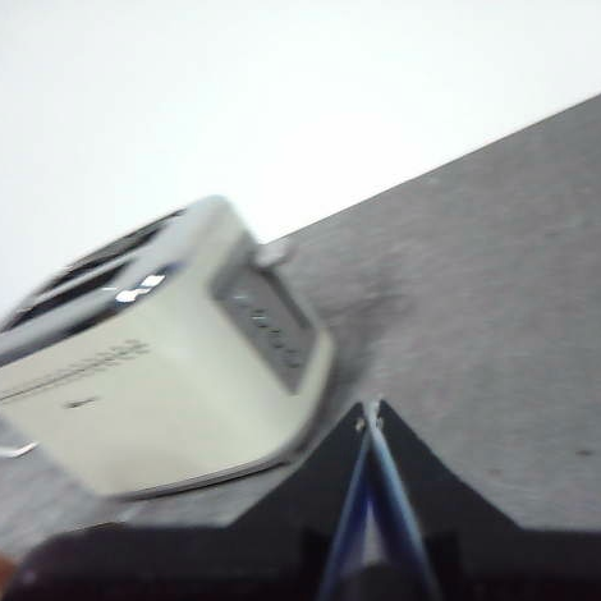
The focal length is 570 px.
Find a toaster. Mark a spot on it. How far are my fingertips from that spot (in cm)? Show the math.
Where the fingertips would meet: at (375, 443), depth ~ 12.3 cm
Toaster: at (145, 370), depth ~ 38.5 cm
Ahead = object depth - fingertip depth = 38.5 - 12.3 = 26.2 cm
Right of the fingertips ~ -15.1 cm
Down from the fingertips ~ 1.4 cm
Total distance = sqrt(ahead**2 + right**2 + down**2) = sqrt(26.2**2 + (-15.1)**2 + 1.4**2) = 30.3 cm
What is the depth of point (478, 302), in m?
0.487
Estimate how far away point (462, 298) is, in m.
0.505
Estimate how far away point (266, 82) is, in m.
0.748
